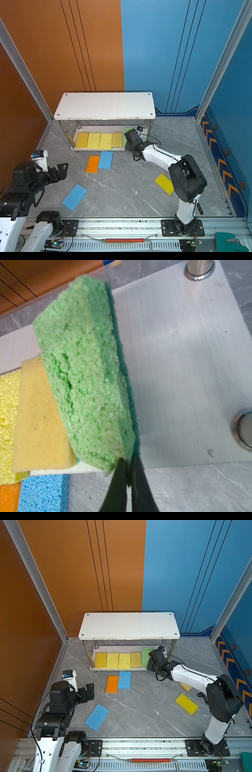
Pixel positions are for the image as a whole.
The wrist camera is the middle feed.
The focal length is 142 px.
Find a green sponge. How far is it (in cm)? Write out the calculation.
Position in the image: (84, 373)
Edge pixels: (68, 287), (101, 470)
Span in pixels = √((101 − 68)² + (470 − 287)²) = 186 px
True span ≈ 10.9 cm
Depth = focal length × true span / span in pixels = 142 × 10.9 / 186 = 8.3 cm
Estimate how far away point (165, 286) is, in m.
0.163
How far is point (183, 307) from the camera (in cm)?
15.0
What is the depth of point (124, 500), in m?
0.061
